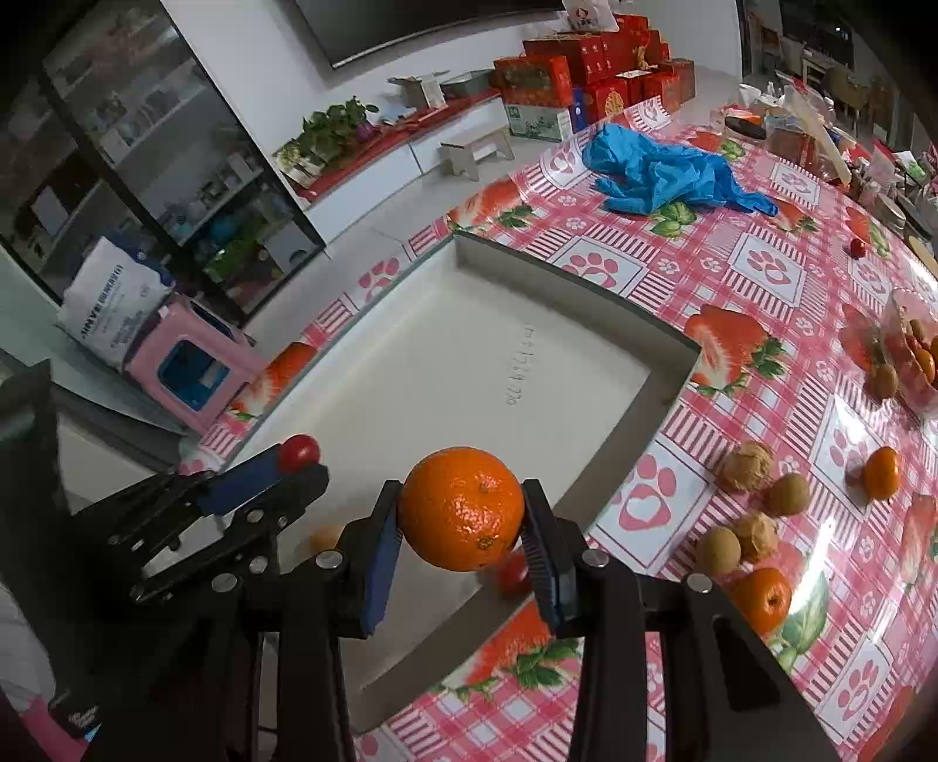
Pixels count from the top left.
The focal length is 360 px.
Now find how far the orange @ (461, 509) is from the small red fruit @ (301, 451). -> approx 100 mm
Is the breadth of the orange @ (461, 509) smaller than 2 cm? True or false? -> false
